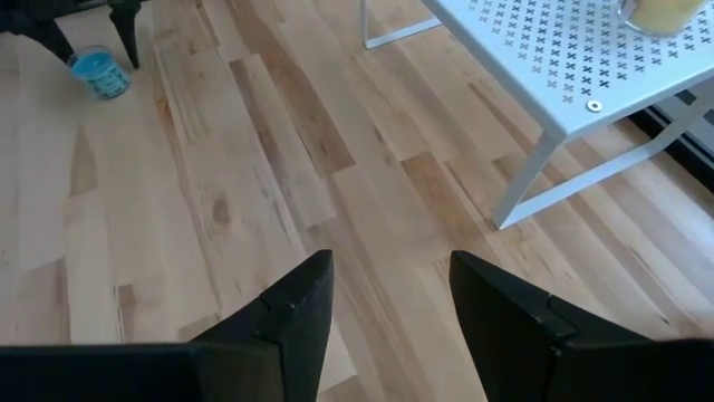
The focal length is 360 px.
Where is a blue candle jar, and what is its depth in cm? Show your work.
Pixel: (95, 67)
Opposite edges: (82, 50), (116, 95)
Span in pixels = √((116 - 82)² + (95 - 50)²) = 56 px
Actual span ≈ 6.9 cm
Depth = focal length · actual span / span in pixels = 360 · 6.9 / 56 = 44.4 cm
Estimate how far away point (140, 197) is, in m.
0.392
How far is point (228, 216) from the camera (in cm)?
37.8
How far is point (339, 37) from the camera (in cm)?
51.2
